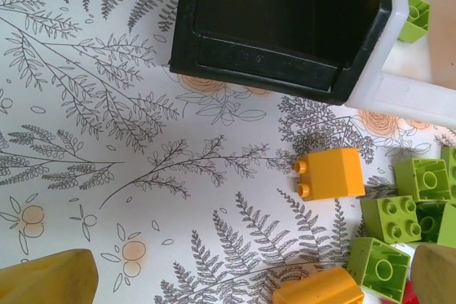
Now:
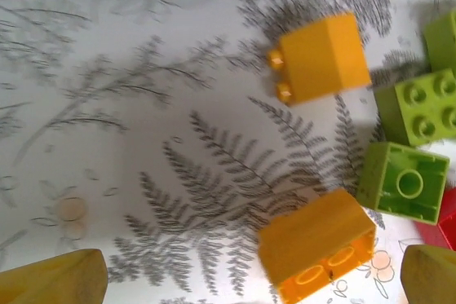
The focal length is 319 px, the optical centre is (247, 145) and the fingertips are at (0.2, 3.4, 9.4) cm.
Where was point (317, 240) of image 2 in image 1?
[324, 299]
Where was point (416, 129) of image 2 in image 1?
[389, 231]
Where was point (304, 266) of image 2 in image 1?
out of view
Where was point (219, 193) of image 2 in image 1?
[247, 257]
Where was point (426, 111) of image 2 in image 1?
[396, 220]
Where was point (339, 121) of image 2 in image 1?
[336, 218]
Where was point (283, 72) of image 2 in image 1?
[305, 177]
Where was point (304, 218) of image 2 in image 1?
[313, 282]
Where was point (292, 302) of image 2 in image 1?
out of view
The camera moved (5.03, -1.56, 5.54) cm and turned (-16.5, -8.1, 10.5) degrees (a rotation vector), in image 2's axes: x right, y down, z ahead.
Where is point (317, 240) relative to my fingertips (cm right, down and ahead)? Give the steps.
In image 1: (324, 299)
Lens distortion: small
With the camera's turn undone = (324, 299) rotated by (16.5, 8.1, -10.5) degrees = (383, 183)
Parallax in x = 383 − 317 = 66 px
Pixels from centre = 383 − 247 = 136 px
Depth = (focal length × move right − pixels from centre × move ahead) ÷ parallax = (319 × 5.03 − 136 × 5.54) ÷ 66 = (1604.57 − 753.44) ÷ 66 = 851.13 ÷ 66 = 12.9 cm
Right of the camera = (x − centre x) × depth ÷ focal length = (317 − 247) × 12.9 ÷ 319 = 2.8 cm
Down from the camera = (y − centre y) × depth ÷ focal length = (240 − 145) × 12.9 ÷ 319 = 3.8 cm
Offset = (right, down, depth) − fingertips = (2.8, 3.8, 12.9) − (0.2, 3.4, 9.4) = (2.6, 0.4, 3.5) cm
Would the fingertips close on that exact spot? no
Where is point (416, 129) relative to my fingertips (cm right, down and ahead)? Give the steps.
In image 1: (389, 231)
Lens distortion: small
With the camera's turn undone = (389, 231) rotated by (16.5, 8.1, -10.5) degrees = (449, 108)
Parallax in x = 449 − 416 = 33 px
Pixels from centre = 449 − 247 = 202 px
Depth = (focal length × move right − pixels from centre × move ahead) ÷ parallax = (319 × 5.03 − 202 × 5.54) ÷ 33 = (1604.57 − 1119.08) ÷ 33 = 485.49 ÷ 33 = 14.7 cm
Right of the camera = (x − centre x) × depth ÷ focal length = (416 − 247) × 14.7 ÷ 319 = 7.8 cm
Down from the camera = (y − centre y) × depth ÷ focal length = (129 − 145) × 14.7 ÷ 319 = -0.7 cm
Offset = (right, down, depth) − fingertips = (7.8, -0.7, 14.7) − (0.2, 3.4, 9.4) = (7.6, -4.1, 5.3) cm
Would the fingertips close on that exact spot? no
